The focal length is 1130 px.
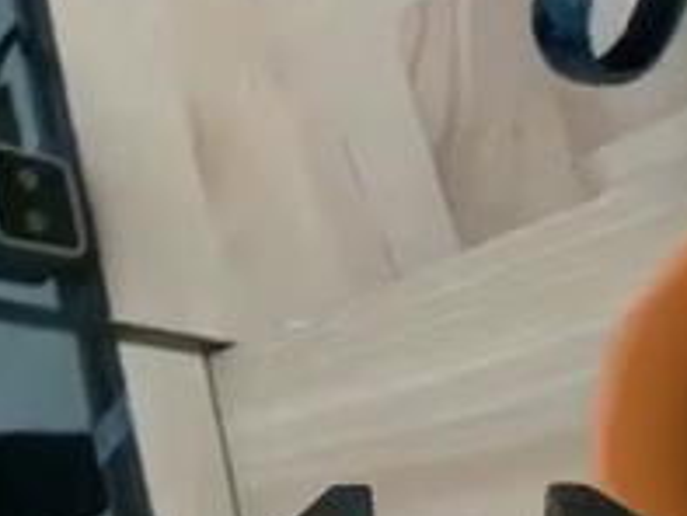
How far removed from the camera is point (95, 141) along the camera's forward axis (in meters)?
0.47

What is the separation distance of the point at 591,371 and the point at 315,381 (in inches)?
3.33

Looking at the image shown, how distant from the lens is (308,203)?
402mm

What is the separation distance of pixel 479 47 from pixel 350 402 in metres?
0.13

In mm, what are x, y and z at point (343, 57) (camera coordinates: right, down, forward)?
(0, -70, 405)

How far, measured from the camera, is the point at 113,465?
433mm

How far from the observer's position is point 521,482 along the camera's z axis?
29.3 centimetres

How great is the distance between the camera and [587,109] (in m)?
0.35

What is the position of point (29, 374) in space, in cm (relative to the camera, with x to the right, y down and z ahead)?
(-45.1, 17.1, 163.3)

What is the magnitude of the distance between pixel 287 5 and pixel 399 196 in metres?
0.09

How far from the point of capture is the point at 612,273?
29.2 cm

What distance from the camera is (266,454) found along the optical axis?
33.7 cm

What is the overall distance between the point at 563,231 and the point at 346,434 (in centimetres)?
8.5

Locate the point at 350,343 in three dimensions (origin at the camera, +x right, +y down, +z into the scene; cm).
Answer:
(0.2, 2.5, 33.0)

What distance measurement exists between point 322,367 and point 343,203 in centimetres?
7.9

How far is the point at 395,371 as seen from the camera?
1.048 feet

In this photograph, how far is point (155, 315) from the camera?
0.43 meters
